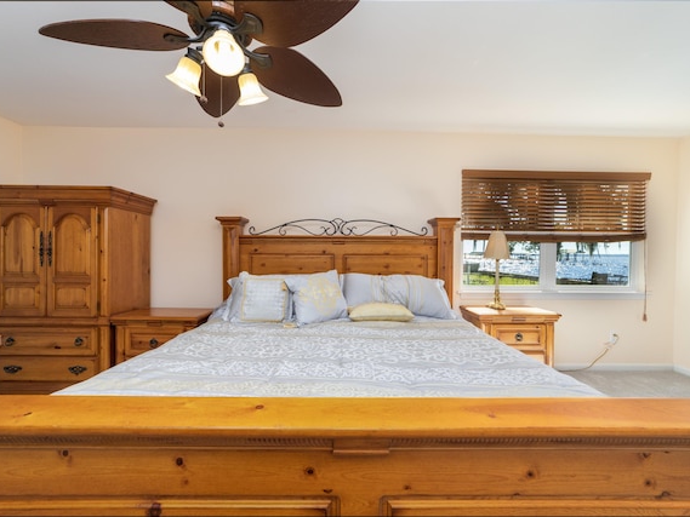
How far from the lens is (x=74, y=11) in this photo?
4.59 feet

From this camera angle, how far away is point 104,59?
209 cm

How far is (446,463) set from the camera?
737 millimetres

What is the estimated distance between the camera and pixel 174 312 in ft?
9.54

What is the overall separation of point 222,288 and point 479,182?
8.63 ft

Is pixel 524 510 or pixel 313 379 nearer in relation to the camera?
pixel 524 510

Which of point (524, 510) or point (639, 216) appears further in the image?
point (639, 216)

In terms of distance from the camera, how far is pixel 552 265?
3.39m

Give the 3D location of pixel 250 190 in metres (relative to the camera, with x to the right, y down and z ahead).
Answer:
(-0.89, -0.64, 3.27)

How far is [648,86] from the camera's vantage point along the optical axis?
228 centimetres

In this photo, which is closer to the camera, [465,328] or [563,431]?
[563,431]

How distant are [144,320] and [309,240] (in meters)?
1.45

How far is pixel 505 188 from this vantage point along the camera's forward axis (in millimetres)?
3342

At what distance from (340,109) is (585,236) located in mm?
2579

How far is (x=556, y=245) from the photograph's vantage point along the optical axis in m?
3.39

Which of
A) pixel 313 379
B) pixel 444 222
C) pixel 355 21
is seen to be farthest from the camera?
pixel 444 222

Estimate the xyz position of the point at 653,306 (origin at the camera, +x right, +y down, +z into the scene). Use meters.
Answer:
(2.28, 0.36, 2.60)

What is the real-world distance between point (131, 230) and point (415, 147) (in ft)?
8.65

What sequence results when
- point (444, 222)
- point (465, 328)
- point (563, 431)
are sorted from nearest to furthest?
point (563, 431)
point (465, 328)
point (444, 222)

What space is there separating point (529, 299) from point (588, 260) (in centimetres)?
68

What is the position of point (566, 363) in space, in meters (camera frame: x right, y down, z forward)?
(2.11, 1.00, 3.32)

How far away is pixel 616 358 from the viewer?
320 cm

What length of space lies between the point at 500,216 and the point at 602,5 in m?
1.89
